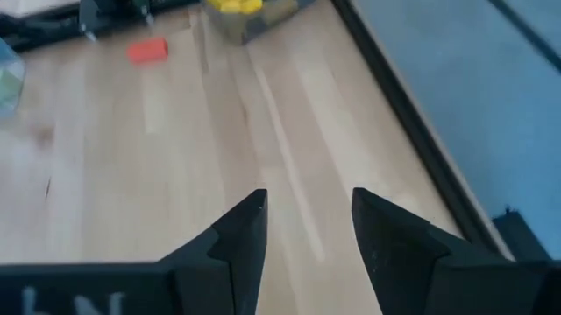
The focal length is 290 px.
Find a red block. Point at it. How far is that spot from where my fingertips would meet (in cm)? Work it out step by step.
Where the fingertips would meet: pixel (305, 205), depth ≈ 10.9 cm
Red block: pixel (149, 51), depth ≈ 46.3 cm
Forward = object depth − fingertip depth = 46.3 − 10.9 = 35.4 cm
Right of the fingertips ≈ -22.0 cm
Down from the fingertips ≈ -19.1 cm
Total distance = √(forward² + right² + down²) = √(35.4² + (-22.0)² + (-19.1)²) = 45.8 cm
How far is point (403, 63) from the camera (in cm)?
132.8
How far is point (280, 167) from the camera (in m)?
0.369
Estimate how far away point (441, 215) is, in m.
0.324
